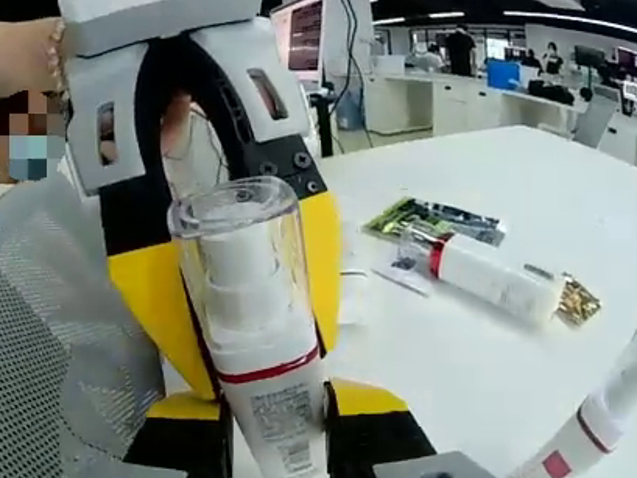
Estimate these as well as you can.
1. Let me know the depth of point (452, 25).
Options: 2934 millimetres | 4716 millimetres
4716 millimetres
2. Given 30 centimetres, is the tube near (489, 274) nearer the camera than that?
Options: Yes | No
Yes
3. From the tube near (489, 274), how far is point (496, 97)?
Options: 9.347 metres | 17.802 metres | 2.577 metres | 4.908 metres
2.577 metres
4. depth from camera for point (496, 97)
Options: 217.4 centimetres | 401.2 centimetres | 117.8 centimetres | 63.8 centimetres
217.4 centimetres
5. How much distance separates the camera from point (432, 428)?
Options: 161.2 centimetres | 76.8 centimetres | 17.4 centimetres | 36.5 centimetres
17.4 centimetres
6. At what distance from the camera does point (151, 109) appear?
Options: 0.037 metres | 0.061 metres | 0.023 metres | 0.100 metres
0.100 metres
